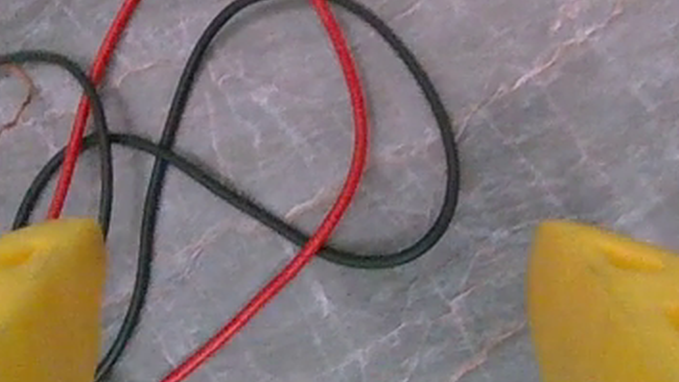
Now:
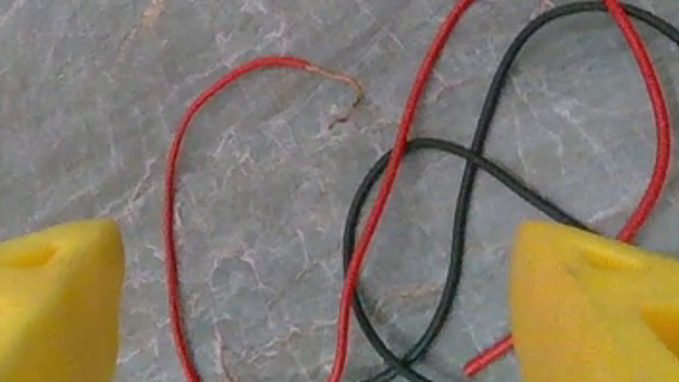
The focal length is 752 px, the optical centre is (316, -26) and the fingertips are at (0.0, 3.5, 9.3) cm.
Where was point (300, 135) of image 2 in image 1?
out of view
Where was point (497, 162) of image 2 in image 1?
[190, 156]
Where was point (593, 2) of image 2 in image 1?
out of view
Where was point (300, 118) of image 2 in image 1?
out of view
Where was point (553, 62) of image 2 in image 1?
[251, 46]
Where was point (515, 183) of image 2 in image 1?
[208, 179]
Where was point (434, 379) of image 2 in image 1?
out of view
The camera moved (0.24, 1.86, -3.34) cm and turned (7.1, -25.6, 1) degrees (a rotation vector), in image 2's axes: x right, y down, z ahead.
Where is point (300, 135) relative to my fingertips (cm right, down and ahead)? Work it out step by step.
Match in image 1: out of view, so can't triangulate
Depth: about 28.0 cm
Right of the camera = (x - centre x) * depth / focal length = (300 - 316) * 28.0 / 752 = -0.6 cm
Down from the camera = (y - centre y) * depth / focal length = (135 - (-26)) * 28.0 / 752 = 6.0 cm
Offset = (right, down, depth) - fingertips = (-0.6, 6.0, 28.0) - (0.0, 3.5, 9.3) = (-0.6, 2.5, 18.7) cm
Would closing now pinch that exact spot? no
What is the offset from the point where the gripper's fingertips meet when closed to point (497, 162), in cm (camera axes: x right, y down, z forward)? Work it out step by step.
Match in image 1: (190, 156)
Lens distortion: small
Corrected for the turn = (190, 156) rotated by (-7.1, 25.6, -1) degrees = (540, 266)
Shift in y = 266 - 162 = 104 px
Pixels from centre = 266 - (-26) = 292 px
Depth = (focal length * move down - pixels from centre * move ahead) / shift = (752 * 1.86 - 292 * (-3.34)) / 104 = (1398.72 - (-975.28)) / 104 = 2374 / 104 = 22.8 cm
Right of the camera = (x - centre x) * depth / focal length = (497 - 316) * 22.8 / 752 = 5.5 cm
Down from the camera = (y - centre y) * depth / focal length = (162 - (-26)) * 22.8 / 752 = 5.7 cm
Offset = (right, down, depth) - fingertips = (5.5, 5.7, 22.8) - (0.0, 3.5, 9.3) = (5.5, 2.2, 13.5) cm
Would closing now pinch that exact spot? no
